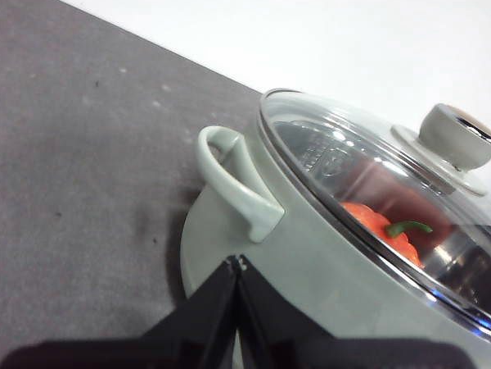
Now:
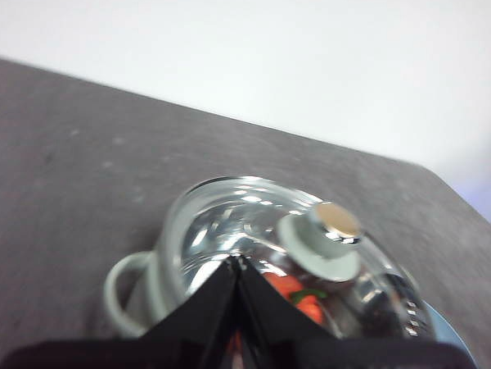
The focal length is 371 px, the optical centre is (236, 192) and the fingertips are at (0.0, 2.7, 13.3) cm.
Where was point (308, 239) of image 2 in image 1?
[441, 136]
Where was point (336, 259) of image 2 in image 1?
[471, 166]
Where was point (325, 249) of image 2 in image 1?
[463, 149]
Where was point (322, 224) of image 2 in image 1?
[462, 117]
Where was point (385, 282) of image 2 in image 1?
[482, 235]
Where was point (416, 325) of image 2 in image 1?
out of view
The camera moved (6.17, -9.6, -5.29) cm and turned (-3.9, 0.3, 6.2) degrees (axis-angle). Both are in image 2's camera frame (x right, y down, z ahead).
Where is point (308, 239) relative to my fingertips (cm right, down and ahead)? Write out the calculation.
In image 1: (441, 136)
Lens distortion: small
With the camera's turn undone = (441, 136) rotated by (3.9, -0.3, -6.2) degrees = (433, 88)
Disparity in y = 88 - 239 = -151 px
Pixels from centre = 88 - 192 = -104 px
Depth = (focal length * move down - pixels from centre * move ahead) / disparity = (371 * (-9.6) - (-104) * (-5.29)) / (-151) = (-3561.6 - 550.16) / (-151) = -4111.76 / (-151) = 27.2 cm
Right of the camera = (x - centre x) * depth / focal length = (308 - 236) * 27.2 / 371 = 5.3 cm
Down from the camera = (y - centre y) * depth / focal length = (239 - 192) * 27.2 / 371 = 3.4 cm
Offset = (right, down, depth) - fingertips = (5.3, 3.4, 27.2) - (0.0, 2.7, 13.3) = (5.3, 0.7, 13.9) cm
Would closing now pinch that exact spot? no
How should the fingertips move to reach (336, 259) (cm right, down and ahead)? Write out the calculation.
In image 1: (471, 166)
Lens distortion: small
With the camera's turn undone = (471, 166) rotated by (3.9, -0.3, -6.2) degrees = (465, 115)
Disparity in y = 115 - 259 = -144 px
Pixels from centre = 115 - 192 = -77 px
Depth = (focal length * move down - pixels from centre * move ahead) / disparity = (371 * (-9.6) - (-77) * (-5.29)) / (-144) = (-3561.6 - 407.33) / (-144) = -3968.93 / (-144) = 27.6 cm
Right of the camera = (x - centre x) * depth / focal length = (336 - 236) * 27.6 / 371 = 7.4 cm
Down from the camera = (y - centre y) * depth / focal length = (259 - 192) * 27.6 / 371 = 5.0 cm
Offset = (right, down, depth) - fingertips = (7.4, 5.0, 27.6) - (0.0, 2.7, 13.3) = (7.4, 2.3, 14.3) cm
Would closing now pinch that exact spot? no
